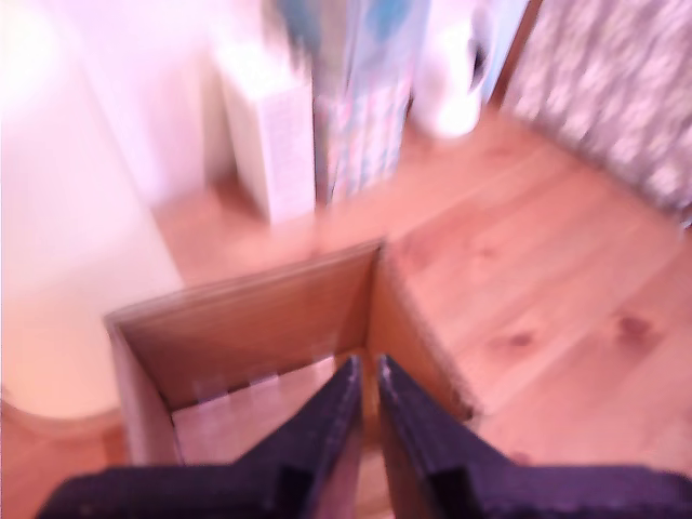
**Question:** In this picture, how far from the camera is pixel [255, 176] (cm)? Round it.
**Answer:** 48cm

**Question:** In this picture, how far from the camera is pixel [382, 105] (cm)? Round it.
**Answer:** 46cm

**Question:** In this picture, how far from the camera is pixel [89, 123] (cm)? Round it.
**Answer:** 25cm

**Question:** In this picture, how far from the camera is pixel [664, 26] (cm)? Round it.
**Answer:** 48cm

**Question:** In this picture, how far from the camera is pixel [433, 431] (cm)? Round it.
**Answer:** 9cm

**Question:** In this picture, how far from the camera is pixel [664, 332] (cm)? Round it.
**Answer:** 44cm

